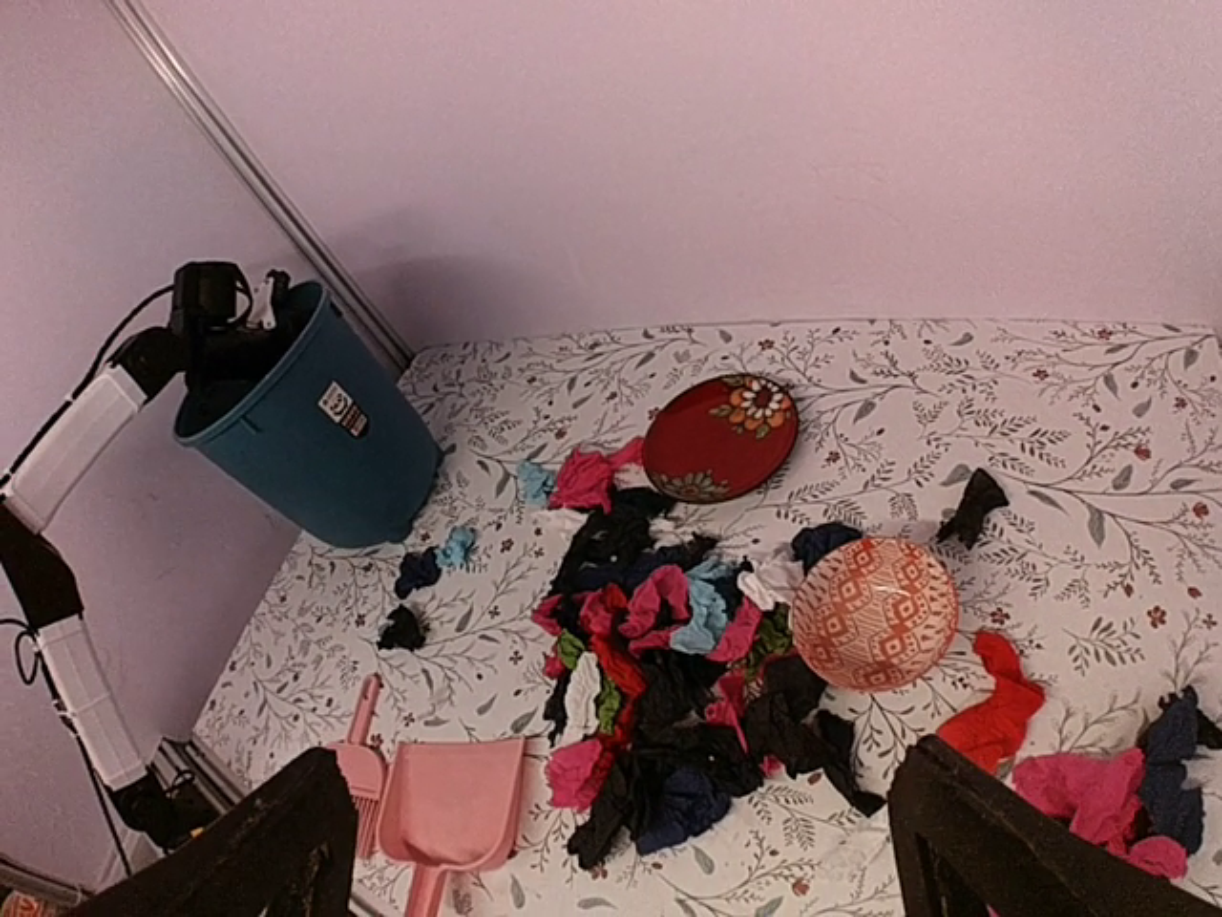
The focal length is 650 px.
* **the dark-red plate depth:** 0.635 meters
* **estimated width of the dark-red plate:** 0.158 meters
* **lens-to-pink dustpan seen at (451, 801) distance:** 0.509 meters
